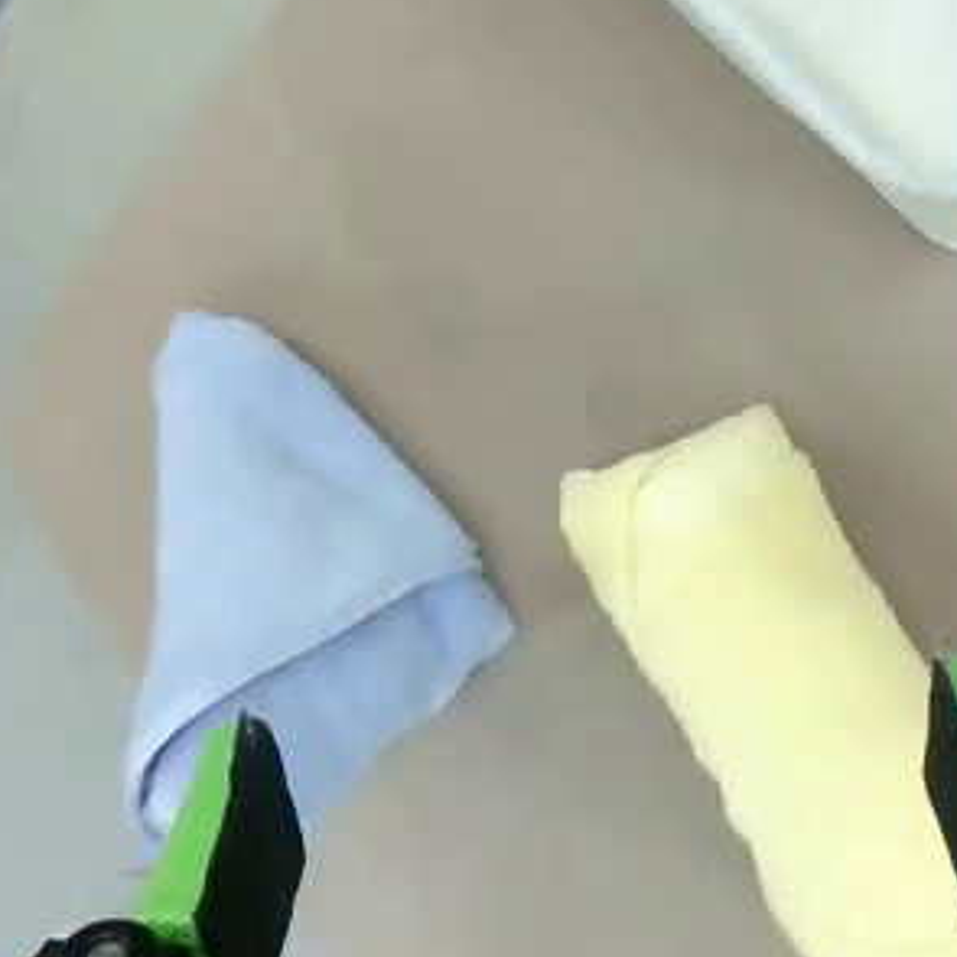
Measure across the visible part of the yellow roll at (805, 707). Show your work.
True span ≈ 8.3 cm
Opposite edges: (699, 767), (913, 648)
Span in the image = sqrt((913 - 699)^2 + (767 - 648)^2) = 245 px
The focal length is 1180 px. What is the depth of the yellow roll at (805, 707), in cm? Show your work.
Distance from the camera = focal length * true span / span in the image = 1180 * 8.3 / 245 = 40.0 cm
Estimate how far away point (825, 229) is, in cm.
40.9
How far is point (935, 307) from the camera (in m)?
0.394
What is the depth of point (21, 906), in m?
1.945
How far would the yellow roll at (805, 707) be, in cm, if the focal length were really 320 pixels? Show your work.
Distance from the camera = focal length * true span / span in the image = 320 * 8.3 / 245 = 10.8 cm
